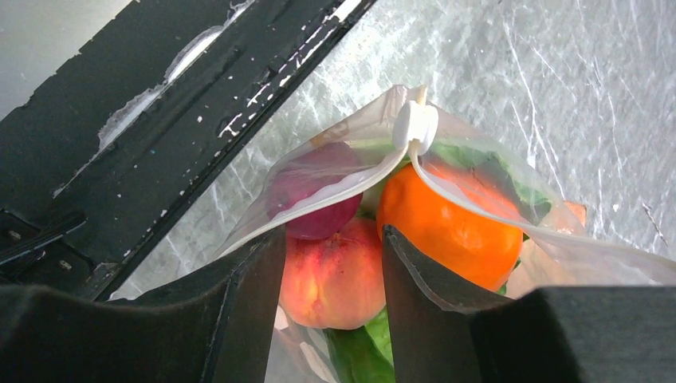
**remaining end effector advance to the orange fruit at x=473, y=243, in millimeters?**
10 millimeters.

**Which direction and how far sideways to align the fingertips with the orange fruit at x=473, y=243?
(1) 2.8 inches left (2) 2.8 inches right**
(2)

